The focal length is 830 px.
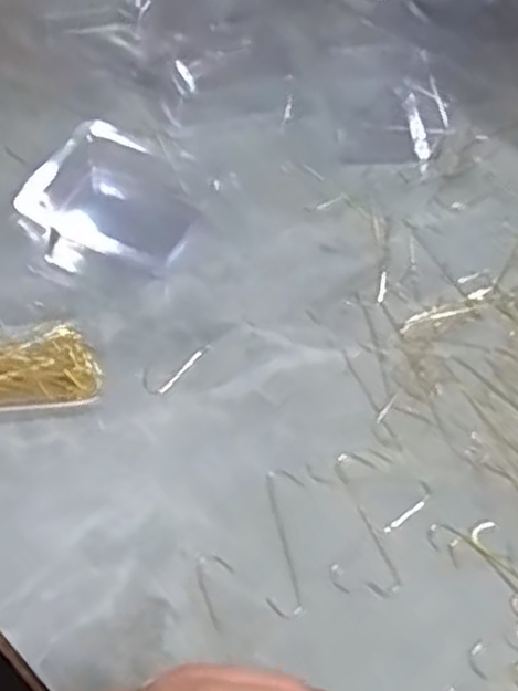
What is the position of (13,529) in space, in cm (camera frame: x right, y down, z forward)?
(-10.4, 7.8, 34.2)

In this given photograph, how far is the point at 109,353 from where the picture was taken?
0.391m

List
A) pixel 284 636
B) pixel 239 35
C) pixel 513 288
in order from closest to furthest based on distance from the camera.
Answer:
pixel 284 636 < pixel 513 288 < pixel 239 35

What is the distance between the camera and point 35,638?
0.320 meters

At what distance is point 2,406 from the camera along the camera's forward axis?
0.363 m

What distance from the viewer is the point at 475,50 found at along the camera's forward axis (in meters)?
0.533

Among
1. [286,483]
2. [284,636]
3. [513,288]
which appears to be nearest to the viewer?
[284,636]

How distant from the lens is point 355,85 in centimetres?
50.5

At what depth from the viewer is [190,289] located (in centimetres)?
41.5

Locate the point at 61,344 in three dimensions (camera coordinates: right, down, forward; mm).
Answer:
(-90, 0, 372)

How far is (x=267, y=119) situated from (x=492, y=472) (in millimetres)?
240

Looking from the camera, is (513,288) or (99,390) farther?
(513,288)

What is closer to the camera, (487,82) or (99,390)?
(99,390)

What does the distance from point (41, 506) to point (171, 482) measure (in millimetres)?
57

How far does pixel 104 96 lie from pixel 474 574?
311 mm

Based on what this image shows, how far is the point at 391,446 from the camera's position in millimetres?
381

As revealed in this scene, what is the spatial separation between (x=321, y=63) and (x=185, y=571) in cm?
31.4

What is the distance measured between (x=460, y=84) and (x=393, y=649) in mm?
336

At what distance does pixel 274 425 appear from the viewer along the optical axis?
0.382 meters

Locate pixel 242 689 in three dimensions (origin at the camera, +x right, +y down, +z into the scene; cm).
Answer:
(-0.5, 10.2, 24.7)

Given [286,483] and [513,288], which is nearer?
[286,483]

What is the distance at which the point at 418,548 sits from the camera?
0.356m

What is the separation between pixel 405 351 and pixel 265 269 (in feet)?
0.265
